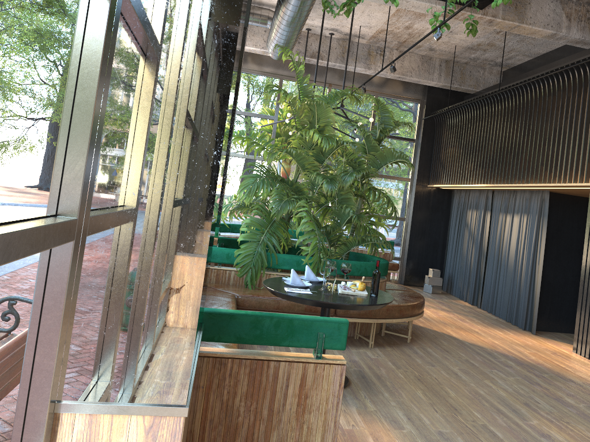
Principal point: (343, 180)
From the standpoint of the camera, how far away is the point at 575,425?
397cm

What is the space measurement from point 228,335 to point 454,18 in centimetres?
514

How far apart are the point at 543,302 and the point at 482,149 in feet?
8.38

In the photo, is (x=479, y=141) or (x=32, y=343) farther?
(x=479, y=141)

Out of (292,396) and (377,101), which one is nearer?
(292,396)

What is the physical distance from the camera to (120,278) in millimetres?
1594

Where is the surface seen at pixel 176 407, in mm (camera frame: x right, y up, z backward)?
(-528, -719, -1615)

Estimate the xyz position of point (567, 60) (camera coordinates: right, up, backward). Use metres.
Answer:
(3.20, 1.72, -7.34)

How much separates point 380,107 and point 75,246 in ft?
18.1

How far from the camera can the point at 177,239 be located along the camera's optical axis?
1.63 m

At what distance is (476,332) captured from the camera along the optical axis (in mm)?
6806

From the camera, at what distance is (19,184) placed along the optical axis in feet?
3.94

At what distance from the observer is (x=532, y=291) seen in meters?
7.34

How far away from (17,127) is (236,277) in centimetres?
449

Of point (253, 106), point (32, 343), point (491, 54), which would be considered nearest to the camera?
point (32, 343)

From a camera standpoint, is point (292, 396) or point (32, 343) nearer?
point (32, 343)

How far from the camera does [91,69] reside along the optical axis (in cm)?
152

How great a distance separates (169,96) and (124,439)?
1081mm

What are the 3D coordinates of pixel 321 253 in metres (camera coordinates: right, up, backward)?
(-0.25, -0.83, -5.76)

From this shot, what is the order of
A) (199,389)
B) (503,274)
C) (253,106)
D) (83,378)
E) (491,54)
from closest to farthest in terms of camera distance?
(83,378), (199,389), (503,274), (491,54), (253,106)

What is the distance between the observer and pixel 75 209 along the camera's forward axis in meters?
1.51

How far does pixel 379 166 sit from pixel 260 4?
358 cm

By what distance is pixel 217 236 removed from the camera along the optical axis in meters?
5.54
